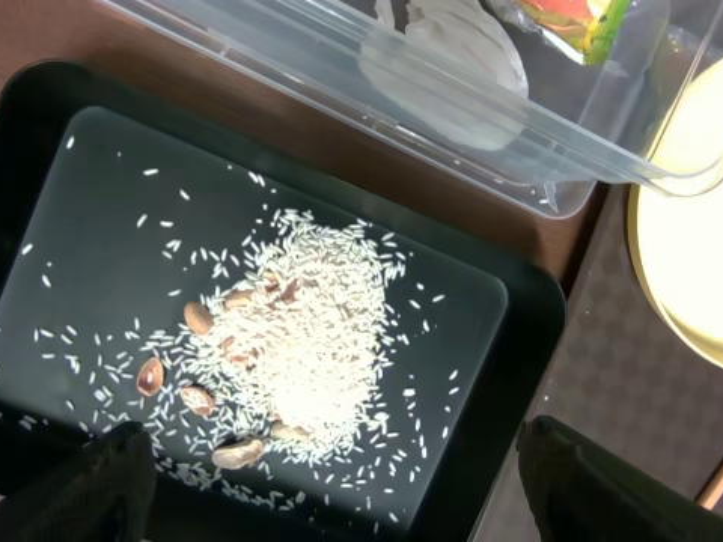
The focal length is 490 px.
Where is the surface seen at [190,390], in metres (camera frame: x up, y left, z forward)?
(-0.063, 0.090, 0.251)

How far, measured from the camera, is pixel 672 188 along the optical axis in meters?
0.176

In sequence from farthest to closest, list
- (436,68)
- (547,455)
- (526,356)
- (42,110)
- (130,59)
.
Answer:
1. (526,356)
2. (130,59)
3. (42,110)
4. (436,68)
5. (547,455)

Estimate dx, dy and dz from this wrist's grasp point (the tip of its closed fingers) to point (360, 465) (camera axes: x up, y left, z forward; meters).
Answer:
(-0.075, -0.006, 0.177)

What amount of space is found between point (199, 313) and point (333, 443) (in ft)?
0.332

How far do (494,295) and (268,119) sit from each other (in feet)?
0.506

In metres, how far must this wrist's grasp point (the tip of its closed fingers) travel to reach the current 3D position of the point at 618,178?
0.154

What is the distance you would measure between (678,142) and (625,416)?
0.518 feet

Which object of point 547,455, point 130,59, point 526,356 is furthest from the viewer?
point 526,356

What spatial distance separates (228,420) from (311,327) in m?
0.066

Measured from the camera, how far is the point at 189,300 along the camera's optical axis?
24.6 centimetres

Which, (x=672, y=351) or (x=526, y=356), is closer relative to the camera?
(x=526, y=356)

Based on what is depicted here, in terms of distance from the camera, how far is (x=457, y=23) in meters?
0.231

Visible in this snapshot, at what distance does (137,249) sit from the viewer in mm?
240

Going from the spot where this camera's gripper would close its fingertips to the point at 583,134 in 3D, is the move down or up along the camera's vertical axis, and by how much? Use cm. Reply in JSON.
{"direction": "up", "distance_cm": 8.0}

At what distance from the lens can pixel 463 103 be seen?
20.1 centimetres

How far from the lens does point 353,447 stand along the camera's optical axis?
27.0 cm

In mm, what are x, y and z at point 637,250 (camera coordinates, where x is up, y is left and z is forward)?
(11, -151, 277)

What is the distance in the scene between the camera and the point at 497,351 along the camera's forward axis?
27.7cm

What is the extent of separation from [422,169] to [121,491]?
21.6cm

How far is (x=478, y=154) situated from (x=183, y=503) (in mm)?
242

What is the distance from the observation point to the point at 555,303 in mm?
245

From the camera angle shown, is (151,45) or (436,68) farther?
(151,45)

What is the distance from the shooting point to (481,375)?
0.914ft

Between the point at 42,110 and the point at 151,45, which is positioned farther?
the point at 151,45

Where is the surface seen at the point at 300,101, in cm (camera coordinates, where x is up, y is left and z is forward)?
(8.7, 3.2, 25.0)

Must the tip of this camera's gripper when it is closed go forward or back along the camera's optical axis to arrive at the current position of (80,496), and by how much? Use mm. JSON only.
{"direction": "back", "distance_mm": 23}
